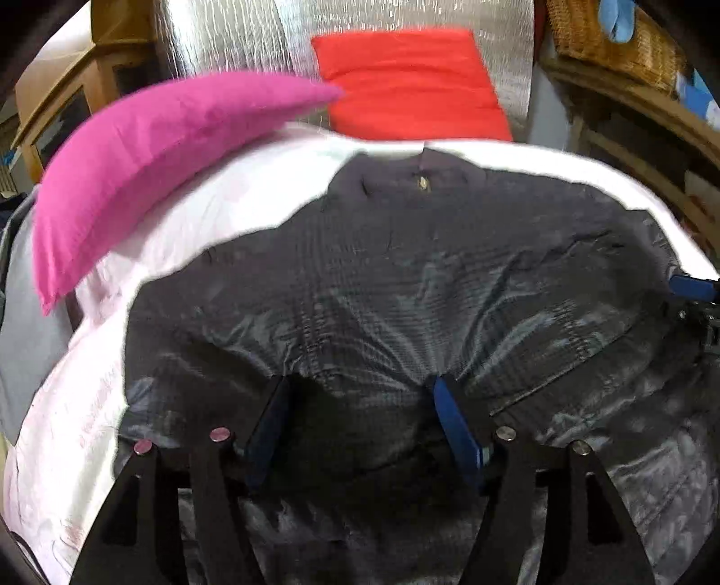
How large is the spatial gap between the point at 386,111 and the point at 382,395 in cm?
52.5

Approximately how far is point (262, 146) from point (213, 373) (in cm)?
29.5

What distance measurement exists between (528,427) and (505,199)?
19.7 centimetres

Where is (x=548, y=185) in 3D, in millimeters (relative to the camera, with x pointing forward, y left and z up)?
(233, -209, 137)

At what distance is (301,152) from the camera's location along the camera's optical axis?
30.5cm

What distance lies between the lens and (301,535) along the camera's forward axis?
0.08 metres

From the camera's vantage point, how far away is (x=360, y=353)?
13.3 centimetres

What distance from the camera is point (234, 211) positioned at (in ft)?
0.92

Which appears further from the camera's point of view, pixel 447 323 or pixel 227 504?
pixel 447 323

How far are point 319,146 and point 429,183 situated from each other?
16.8cm

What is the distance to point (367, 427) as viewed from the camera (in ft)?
0.37

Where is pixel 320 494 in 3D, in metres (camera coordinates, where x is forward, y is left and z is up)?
(0.096, 0.017, -0.078)

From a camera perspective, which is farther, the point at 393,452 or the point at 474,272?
the point at 474,272

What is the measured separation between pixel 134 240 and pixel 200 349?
0.26 metres

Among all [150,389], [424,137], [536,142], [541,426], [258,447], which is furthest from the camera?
[536,142]

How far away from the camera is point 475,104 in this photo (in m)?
0.44

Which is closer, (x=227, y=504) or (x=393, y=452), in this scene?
(x=227, y=504)

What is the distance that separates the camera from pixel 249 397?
12.2 centimetres

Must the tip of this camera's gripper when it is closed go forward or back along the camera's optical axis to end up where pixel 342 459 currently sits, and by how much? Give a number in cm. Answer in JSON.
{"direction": "back", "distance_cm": 2.5}

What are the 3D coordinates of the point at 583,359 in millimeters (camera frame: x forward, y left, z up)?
(110, -118, -27)

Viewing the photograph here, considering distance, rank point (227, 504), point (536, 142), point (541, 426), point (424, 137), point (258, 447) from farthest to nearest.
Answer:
point (536, 142), point (424, 137), point (541, 426), point (258, 447), point (227, 504)

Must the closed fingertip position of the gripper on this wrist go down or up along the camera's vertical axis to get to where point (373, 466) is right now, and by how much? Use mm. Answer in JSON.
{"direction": "down", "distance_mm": 32}

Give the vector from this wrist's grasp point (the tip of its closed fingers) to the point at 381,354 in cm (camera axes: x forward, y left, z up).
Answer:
(0.1, -1.0, 1.3)

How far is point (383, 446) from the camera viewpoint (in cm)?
10.8

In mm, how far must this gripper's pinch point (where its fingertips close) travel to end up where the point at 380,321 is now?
32

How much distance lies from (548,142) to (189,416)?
1126 millimetres

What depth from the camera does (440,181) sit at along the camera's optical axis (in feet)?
0.83
